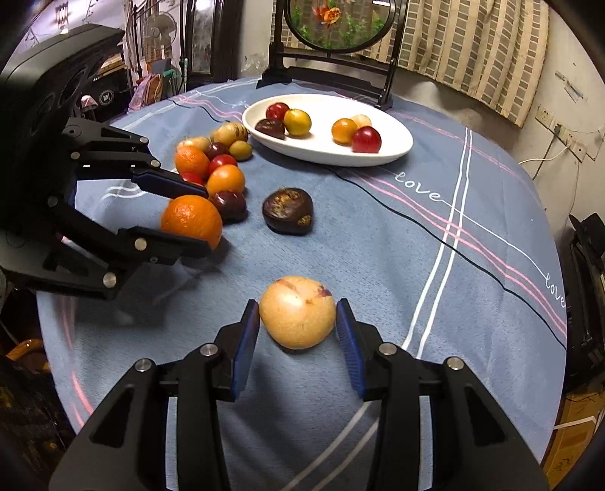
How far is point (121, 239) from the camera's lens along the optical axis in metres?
0.093

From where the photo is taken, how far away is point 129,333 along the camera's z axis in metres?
0.124

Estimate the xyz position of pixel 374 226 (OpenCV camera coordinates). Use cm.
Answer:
(6.9, -1.9, 20.5)

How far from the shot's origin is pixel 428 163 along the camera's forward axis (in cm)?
29.6

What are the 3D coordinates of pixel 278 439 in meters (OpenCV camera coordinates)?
(-0.012, 0.107, 0.095)

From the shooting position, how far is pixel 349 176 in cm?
25.5

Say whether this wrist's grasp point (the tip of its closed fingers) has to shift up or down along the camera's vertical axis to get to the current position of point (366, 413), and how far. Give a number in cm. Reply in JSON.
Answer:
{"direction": "down", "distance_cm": 6.1}

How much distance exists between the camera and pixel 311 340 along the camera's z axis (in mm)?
109

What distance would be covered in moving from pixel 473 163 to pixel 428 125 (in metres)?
0.159

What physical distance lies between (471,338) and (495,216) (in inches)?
7.58

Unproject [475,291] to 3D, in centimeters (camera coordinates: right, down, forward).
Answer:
(15.7, 4.0, 16.2)

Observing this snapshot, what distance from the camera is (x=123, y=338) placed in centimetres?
12.0

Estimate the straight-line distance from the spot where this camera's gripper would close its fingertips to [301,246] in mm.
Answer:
68

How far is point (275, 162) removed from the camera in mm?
269

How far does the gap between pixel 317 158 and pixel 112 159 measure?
0.197 metres

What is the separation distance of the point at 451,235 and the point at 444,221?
2.0 cm

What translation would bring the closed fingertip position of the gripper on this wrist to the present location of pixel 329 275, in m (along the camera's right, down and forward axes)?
(0.021, -0.015, 0.041)

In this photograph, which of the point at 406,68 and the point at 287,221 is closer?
the point at 287,221

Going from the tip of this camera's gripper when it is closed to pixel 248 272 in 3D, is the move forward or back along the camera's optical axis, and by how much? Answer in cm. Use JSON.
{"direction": "forward", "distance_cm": 3.8}

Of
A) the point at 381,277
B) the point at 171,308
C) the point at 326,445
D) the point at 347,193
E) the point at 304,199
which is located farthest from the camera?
the point at 347,193

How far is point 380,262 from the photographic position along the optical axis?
0.179 m

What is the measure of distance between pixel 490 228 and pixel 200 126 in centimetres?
45.8

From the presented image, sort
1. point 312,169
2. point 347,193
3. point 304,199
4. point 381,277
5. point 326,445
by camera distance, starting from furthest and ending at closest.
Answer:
point 312,169
point 347,193
point 304,199
point 381,277
point 326,445

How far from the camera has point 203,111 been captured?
1.233 ft

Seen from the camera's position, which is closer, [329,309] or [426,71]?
[329,309]

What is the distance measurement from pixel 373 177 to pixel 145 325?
0.891 ft

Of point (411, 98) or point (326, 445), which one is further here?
point (411, 98)
